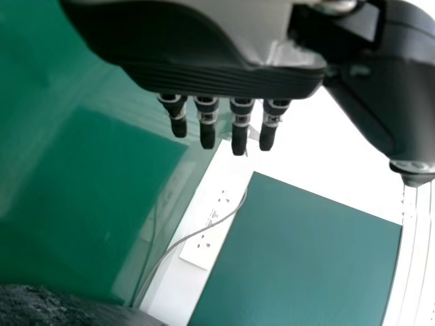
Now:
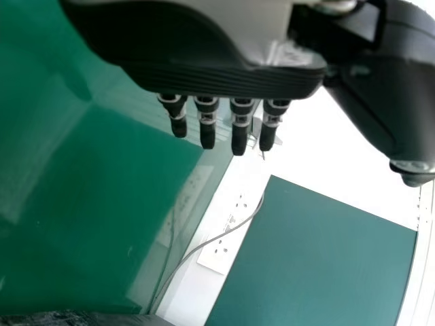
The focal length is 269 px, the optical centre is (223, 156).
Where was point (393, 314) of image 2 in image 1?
[380, 309]
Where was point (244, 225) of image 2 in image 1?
[227, 220]
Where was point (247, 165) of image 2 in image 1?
[229, 161]
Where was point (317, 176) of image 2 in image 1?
[300, 172]
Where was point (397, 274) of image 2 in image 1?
[384, 269]
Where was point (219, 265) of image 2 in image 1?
[202, 260]
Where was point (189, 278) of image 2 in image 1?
[172, 274]
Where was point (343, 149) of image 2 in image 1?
[326, 145]
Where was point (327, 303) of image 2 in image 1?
[313, 298]
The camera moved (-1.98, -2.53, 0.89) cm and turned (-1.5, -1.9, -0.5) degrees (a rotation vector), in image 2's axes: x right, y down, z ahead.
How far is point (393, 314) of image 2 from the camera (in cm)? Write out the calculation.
In image 1: (380, 309)
Lens distortion: too large to triangulate
Depth ≈ 50.5 cm
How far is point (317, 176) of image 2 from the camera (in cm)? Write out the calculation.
In image 1: (300, 172)
Lens distortion: too large to triangulate
Depth ≈ 65.3 cm
